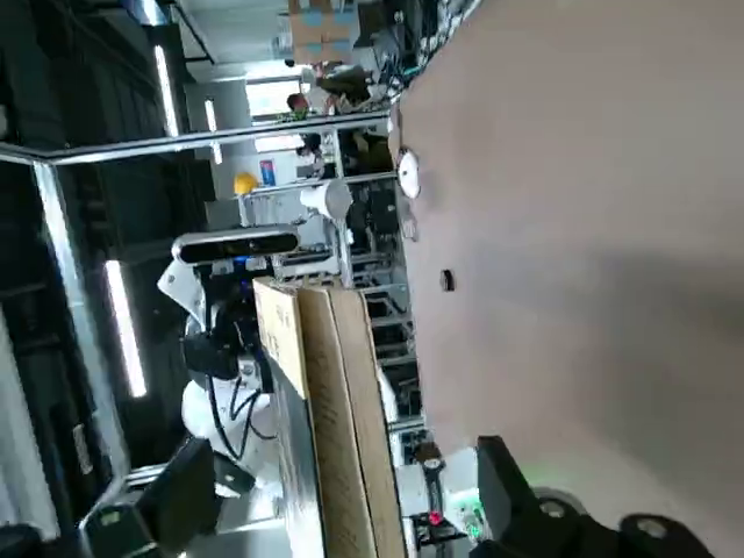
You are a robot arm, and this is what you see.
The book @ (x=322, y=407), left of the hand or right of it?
Left.

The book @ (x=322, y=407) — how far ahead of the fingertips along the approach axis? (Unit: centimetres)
8.2 centimeters.

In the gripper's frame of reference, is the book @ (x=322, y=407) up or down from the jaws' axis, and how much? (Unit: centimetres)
Down 2.2 centimeters.

